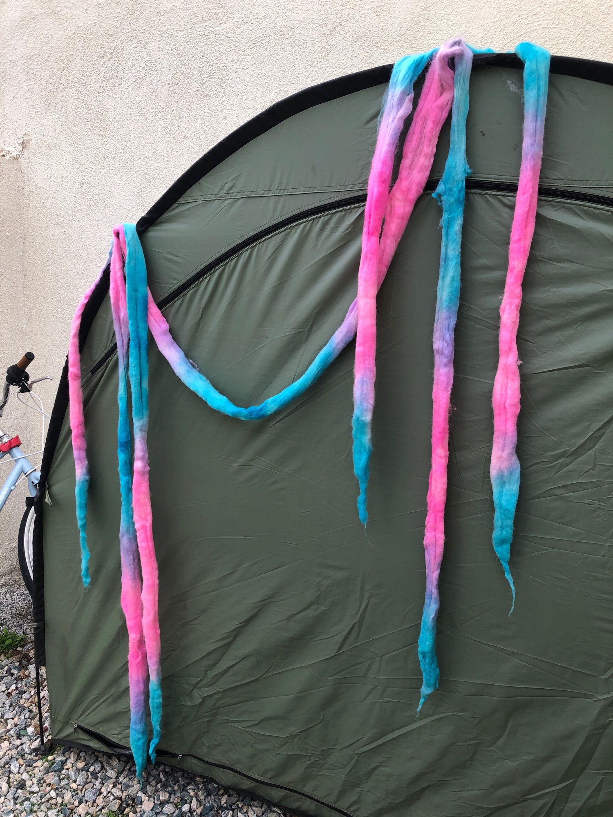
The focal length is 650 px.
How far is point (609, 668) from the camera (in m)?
1.158
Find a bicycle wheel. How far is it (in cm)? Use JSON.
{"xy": [26, 547], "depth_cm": 209.4}
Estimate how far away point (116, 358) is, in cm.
141.8
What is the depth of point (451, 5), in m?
1.755
